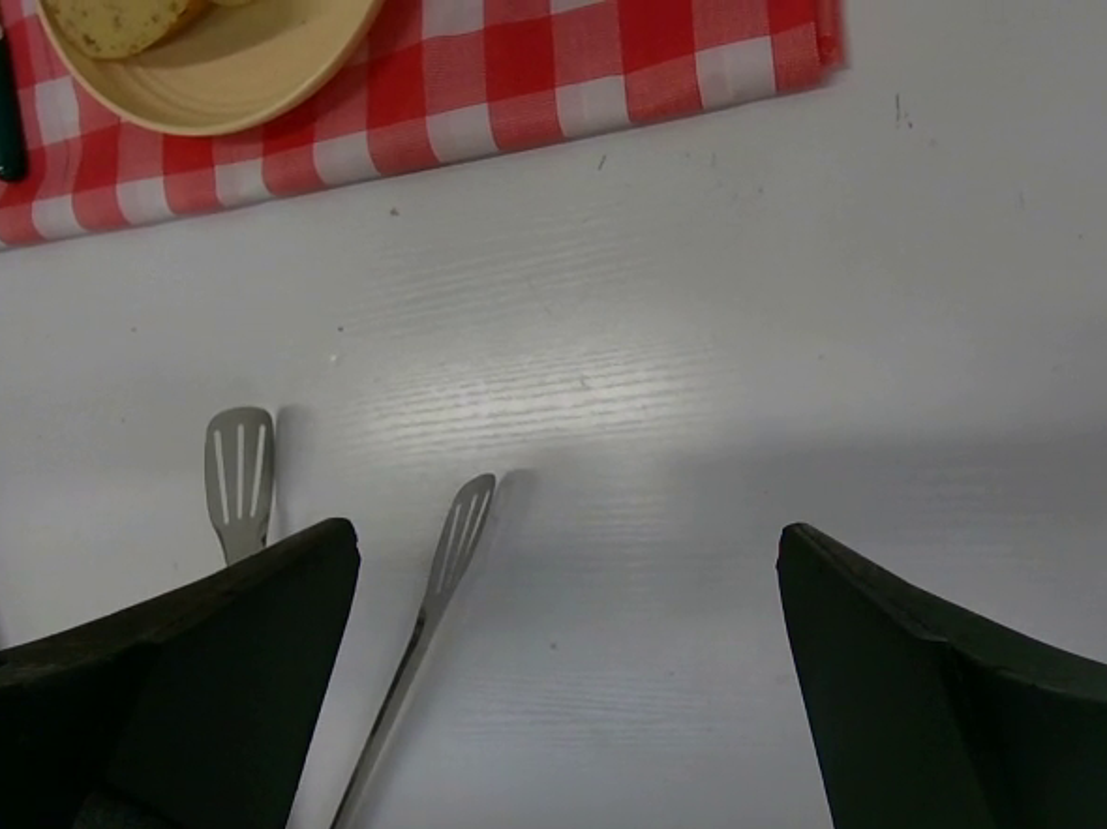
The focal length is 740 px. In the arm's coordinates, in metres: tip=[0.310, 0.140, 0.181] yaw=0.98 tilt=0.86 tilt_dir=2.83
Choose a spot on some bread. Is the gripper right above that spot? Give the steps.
Bread: at (107, 29)
Going straight down, the gripper lands at: (700, 472)
Offset right in the picture: about -0.272 m
Offset up in the picture: about 0.201 m
Picture right, in the arm's axes = (cos(yaw), sin(yaw)) = (cos(0.98), sin(0.98)) = (0.557, 0.830)
Picture up, in the arm's axes = (-sin(yaw), cos(yaw)) = (-0.830, 0.557)
Move = offset right * picture right + offset up * picture up = -0.272 * (0.557, 0.830) + 0.201 * (-0.830, 0.557) = (-0.318, -0.114) m
Goal = tip + move = (0.310, 0.140) + (-0.318, -0.114) = (-0.008, 0.026) m
Distance to move = sqrt((-0.318)^2 + (-0.114)^2) = 0.338 m
Lined up (within 0.02 m)? 0.338 >= 0.02, so no
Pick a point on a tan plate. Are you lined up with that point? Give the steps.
Tan plate: at (244, 64)
Going straight down, the gripper lands at: (700, 472)
Offset right in the picture: about -0.207 m
Offset up in the picture: about 0.183 m
Picture right, in the arm's axes = (cos(yaw), sin(yaw)) = (cos(0.98), sin(0.98)) = (0.557, 0.830)
Picture up, in the arm's axes = (-sin(yaw), cos(yaw)) = (-0.830, 0.557)
Move = offset right * picture right + offset up * picture up = -0.207 * (0.557, 0.830) + 0.183 * (-0.830, 0.557) = (-0.267, -0.070) m
Goal = tip + move = (0.310, 0.140) + (-0.267, -0.070) = (0.043, 0.070) m
Distance to move = sqrt((-0.267)^2 + (-0.070)^2) = 0.276 m
Lined up (within 0.02 m)? 0.276 >= 0.02, so no
